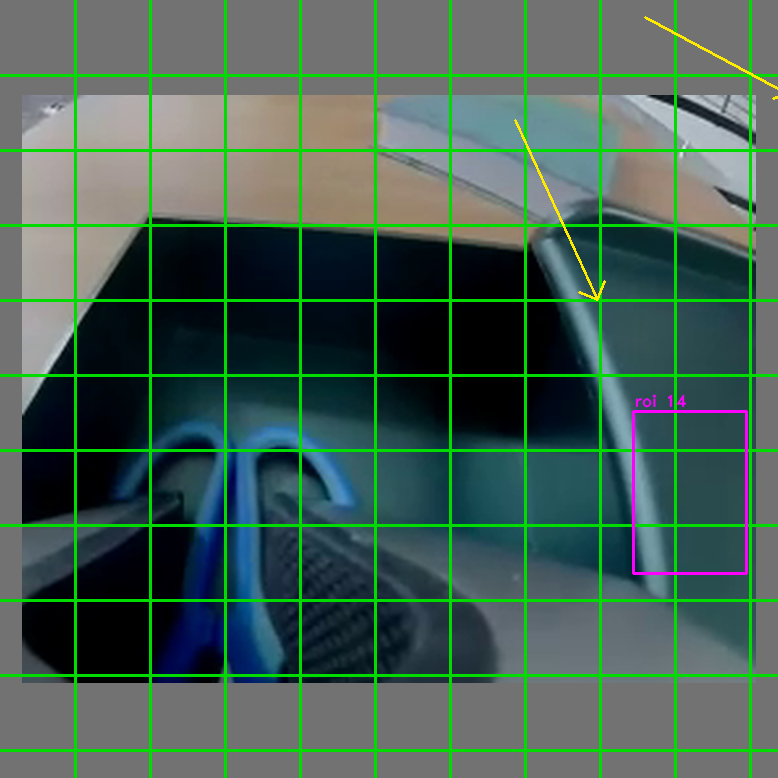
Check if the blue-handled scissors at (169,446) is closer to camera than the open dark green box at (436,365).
yes
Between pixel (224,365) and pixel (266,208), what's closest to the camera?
pixel (224,365)
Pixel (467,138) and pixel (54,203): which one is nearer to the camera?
pixel (54,203)
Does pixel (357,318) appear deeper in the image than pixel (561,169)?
no
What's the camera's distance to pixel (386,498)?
13.8 cm
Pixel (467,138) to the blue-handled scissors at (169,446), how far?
26.1 cm
